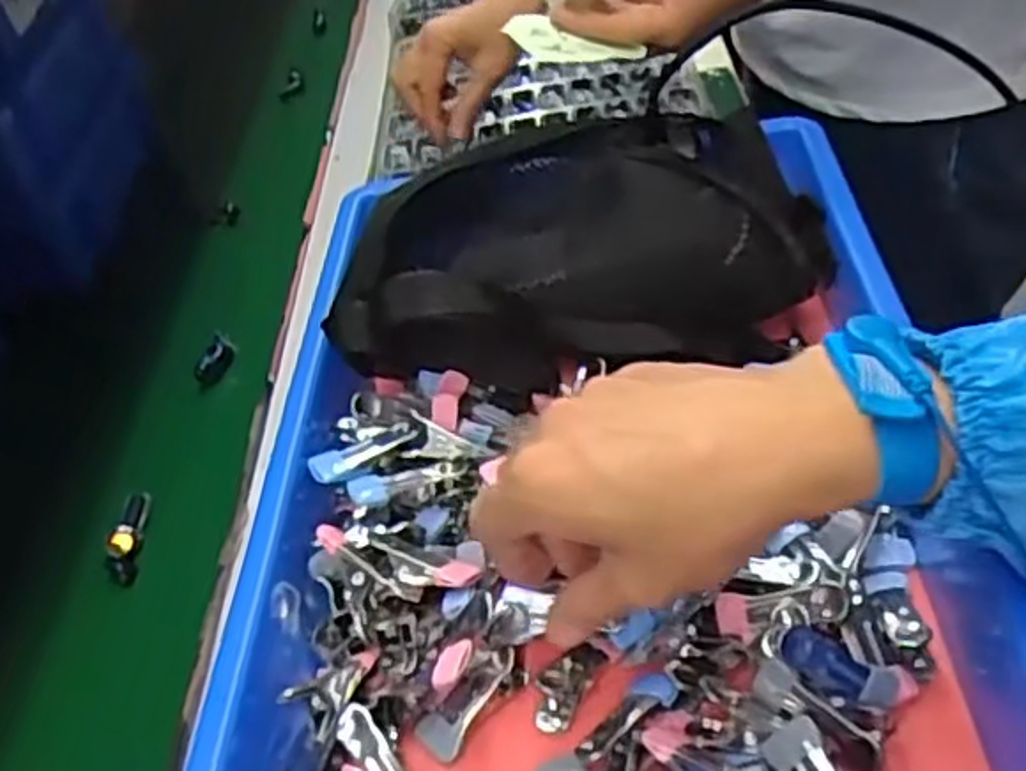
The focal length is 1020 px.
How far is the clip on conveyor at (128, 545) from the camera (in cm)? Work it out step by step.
Endpoints: (139, 492), (120, 586)
Physical span ≈ 5.2 cm
Apparent span = √((139 - 120)² + (586 - 492)²) = 96 px
Depth = focal length · physical span / apparent span = 1020 · 5.2 / 96 = 55.2 cm
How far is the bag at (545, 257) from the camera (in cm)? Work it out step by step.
Endpoints: (323, 324), (827, 241)
Physical span ≈ 27.6 cm
Apparent span = √((827 - 323)² + (324 - 241)²) = 511 px
Depth = focal length · physical span / apparent span = 1020 · 27.6 / 511 = 55.1 cm
